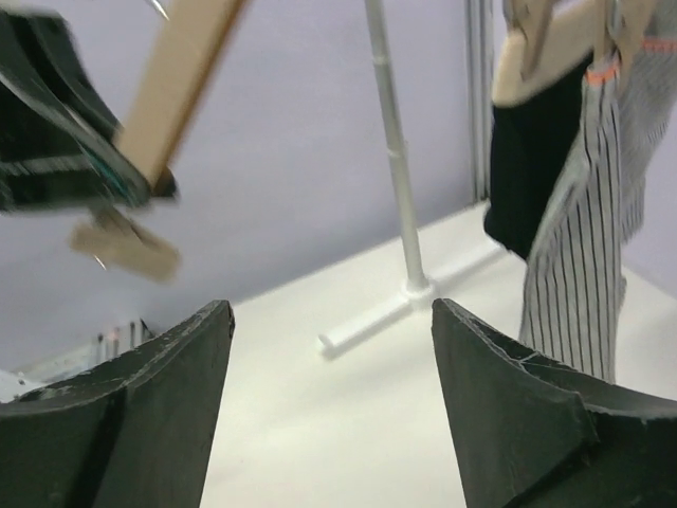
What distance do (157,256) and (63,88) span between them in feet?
0.326

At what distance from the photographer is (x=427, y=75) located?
2.625 ft

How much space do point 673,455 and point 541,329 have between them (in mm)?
289

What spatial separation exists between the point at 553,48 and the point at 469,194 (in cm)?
74.7

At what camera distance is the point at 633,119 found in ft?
0.873

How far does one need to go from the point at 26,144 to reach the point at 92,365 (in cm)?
65.0

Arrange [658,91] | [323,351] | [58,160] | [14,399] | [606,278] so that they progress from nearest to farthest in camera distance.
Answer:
1. [58,160]
2. [658,91]
3. [606,278]
4. [14,399]
5. [323,351]

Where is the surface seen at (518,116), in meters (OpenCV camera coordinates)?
(0.103, -0.078, 0.262)

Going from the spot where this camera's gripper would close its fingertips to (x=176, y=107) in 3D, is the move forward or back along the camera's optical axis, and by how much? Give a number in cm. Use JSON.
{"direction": "forward", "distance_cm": 5.5}

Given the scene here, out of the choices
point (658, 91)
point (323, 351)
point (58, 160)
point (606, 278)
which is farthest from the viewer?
point (323, 351)

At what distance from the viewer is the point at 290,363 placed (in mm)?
682

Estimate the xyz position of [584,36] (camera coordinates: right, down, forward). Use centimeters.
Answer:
(13.0, -11.5, 24.1)

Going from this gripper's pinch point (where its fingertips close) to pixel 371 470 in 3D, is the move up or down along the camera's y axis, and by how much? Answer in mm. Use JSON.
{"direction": "down", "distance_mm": 233}

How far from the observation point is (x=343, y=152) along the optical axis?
2.682 ft

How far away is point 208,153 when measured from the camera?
0.734m

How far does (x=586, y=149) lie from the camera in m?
0.245

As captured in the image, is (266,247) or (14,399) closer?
(14,399)

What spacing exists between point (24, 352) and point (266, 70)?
641mm

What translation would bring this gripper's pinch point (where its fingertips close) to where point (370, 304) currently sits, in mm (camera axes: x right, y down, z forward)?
(55, 65, 597)

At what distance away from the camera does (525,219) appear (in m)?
0.300

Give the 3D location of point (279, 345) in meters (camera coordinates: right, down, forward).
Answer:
(-0.092, 0.143, 0.716)

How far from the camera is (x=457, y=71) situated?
2.674 ft

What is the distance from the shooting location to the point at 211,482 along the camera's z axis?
0.559m

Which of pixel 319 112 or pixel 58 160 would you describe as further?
pixel 319 112

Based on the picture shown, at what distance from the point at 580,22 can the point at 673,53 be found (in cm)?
6.4

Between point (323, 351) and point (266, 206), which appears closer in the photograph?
point (323, 351)

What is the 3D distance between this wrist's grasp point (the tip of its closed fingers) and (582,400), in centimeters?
9.1
